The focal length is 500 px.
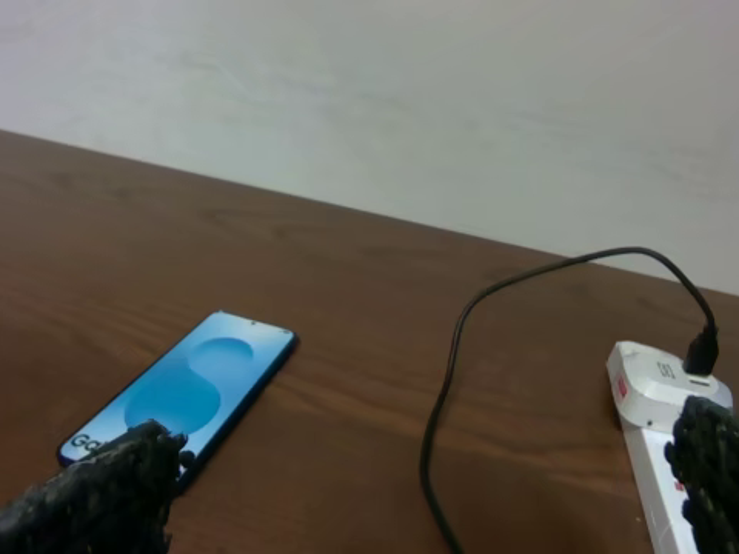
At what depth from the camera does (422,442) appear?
1.045 ft

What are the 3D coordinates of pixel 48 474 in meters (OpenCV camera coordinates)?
(-0.170, 0.105, 0.277)

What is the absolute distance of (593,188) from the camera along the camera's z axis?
55.8 centimetres

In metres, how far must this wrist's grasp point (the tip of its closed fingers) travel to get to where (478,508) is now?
0.216

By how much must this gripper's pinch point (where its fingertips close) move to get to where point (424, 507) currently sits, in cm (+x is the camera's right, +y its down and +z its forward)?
(2.4, 9.5, 18.4)

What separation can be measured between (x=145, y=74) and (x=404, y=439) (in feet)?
1.844

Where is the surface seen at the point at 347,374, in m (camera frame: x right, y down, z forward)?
(-0.015, 0.071, 0.368)

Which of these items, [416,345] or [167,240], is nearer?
[416,345]

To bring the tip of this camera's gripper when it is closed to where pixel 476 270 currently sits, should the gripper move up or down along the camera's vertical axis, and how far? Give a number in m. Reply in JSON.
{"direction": "up", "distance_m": 0.042}

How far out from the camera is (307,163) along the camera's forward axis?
634 millimetres

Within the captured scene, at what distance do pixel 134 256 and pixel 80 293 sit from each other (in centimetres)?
6.9

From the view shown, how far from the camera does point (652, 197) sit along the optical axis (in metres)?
0.545

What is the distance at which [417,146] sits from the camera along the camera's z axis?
1.932 ft

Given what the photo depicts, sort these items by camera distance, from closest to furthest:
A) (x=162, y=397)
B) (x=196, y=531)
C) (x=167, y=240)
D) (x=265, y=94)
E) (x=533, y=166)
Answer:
(x=196, y=531) < (x=162, y=397) < (x=167, y=240) < (x=533, y=166) < (x=265, y=94)

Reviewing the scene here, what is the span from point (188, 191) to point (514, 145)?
391 millimetres

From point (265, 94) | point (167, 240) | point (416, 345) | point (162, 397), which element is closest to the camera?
point (162, 397)

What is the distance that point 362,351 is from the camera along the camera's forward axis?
392 mm

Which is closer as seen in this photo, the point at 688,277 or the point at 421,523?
the point at 421,523

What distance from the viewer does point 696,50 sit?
47.1 cm

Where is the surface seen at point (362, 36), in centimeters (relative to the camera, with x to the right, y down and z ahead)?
(-0.7, -26.4, 54.7)

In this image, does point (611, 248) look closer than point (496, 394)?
No

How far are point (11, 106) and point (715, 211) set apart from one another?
35.89 inches

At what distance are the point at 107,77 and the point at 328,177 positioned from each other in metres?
0.309

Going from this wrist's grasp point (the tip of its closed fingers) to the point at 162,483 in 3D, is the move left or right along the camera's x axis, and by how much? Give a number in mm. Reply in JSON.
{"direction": "left", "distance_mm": 43}

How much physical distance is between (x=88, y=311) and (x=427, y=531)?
0.303 metres

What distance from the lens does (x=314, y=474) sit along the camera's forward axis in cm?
29.1

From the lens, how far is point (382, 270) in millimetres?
506
